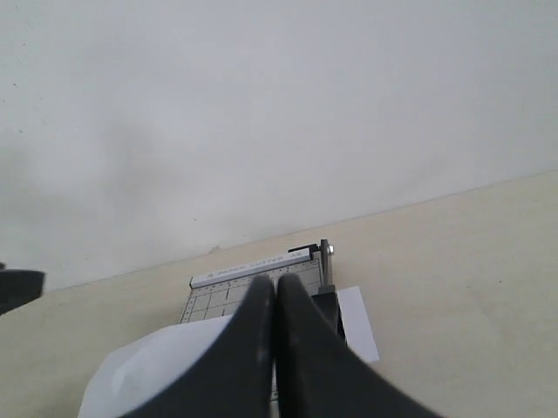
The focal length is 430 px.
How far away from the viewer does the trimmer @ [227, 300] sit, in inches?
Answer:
Around 20.5 inches
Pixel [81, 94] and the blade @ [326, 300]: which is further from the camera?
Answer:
Pixel [81, 94]
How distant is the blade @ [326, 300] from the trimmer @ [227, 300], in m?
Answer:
Around 0.133 metres
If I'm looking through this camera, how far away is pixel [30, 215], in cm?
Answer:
Around 72.1 centimetres
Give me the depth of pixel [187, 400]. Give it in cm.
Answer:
Around 6.2 centimetres
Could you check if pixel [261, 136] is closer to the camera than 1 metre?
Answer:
Yep
